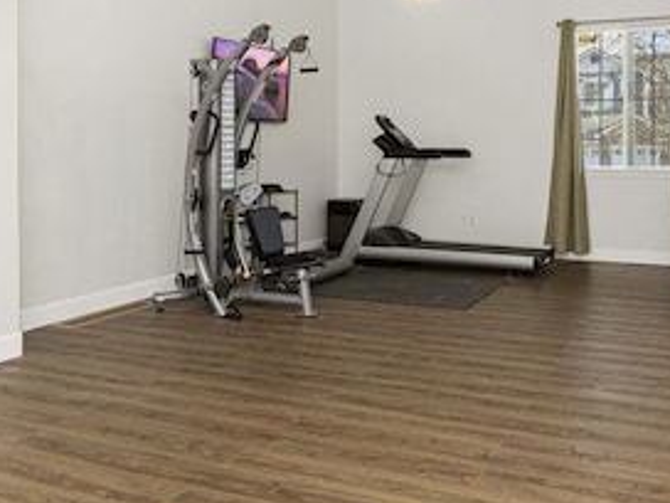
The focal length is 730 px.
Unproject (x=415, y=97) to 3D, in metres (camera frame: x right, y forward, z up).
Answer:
(0.87, 7.60, 1.66)

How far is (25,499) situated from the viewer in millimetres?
2624

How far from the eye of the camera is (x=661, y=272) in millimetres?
6326

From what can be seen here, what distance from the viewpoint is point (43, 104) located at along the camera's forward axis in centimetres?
478

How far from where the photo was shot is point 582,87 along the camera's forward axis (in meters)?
6.88

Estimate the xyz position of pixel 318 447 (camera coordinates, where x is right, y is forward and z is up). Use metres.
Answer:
(-0.04, 2.92, -0.72)

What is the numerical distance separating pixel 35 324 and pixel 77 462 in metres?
2.19

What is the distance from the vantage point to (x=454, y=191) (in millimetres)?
7576

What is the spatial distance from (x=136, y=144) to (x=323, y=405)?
293 cm

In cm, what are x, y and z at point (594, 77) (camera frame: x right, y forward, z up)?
(259, 680, 172)

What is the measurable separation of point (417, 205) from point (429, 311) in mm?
2843

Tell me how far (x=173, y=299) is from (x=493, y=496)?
3526 millimetres

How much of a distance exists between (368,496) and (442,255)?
428 cm

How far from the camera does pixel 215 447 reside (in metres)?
2.97

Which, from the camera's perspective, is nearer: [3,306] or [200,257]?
[3,306]

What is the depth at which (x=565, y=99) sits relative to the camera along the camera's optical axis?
6668 millimetres

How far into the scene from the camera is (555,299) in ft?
17.6

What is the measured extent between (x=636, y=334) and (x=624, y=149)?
2.98 m

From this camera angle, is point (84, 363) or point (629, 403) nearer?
point (629, 403)

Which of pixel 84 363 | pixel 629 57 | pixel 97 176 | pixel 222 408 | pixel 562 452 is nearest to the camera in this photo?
pixel 562 452

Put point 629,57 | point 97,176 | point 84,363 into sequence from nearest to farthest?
point 84,363 → point 97,176 → point 629,57

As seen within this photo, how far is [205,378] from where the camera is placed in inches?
150
